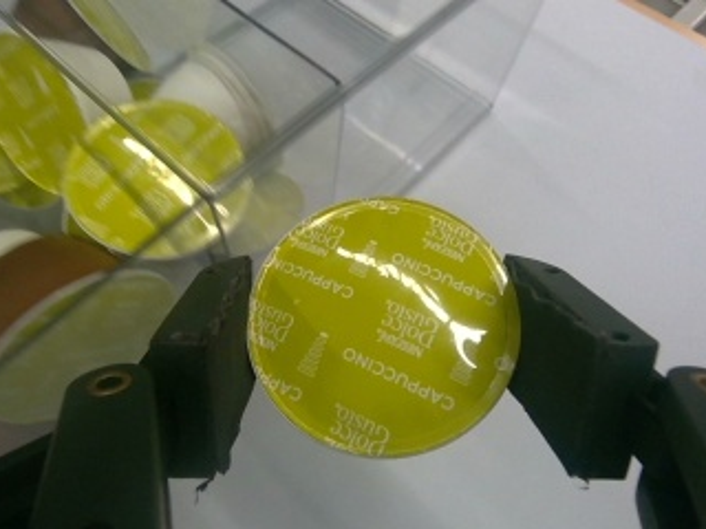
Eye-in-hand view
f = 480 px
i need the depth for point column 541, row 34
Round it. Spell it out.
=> Thirty-one centimetres
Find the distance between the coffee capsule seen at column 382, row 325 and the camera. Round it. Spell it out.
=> Nine centimetres
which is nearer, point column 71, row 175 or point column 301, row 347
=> Point column 301, row 347
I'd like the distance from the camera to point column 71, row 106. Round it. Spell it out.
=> Fourteen centimetres
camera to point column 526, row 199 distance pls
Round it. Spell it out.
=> Twenty-five centimetres
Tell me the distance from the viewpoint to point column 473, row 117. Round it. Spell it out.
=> Twenty-seven centimetres
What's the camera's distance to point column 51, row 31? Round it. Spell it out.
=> Sixteen centimetres
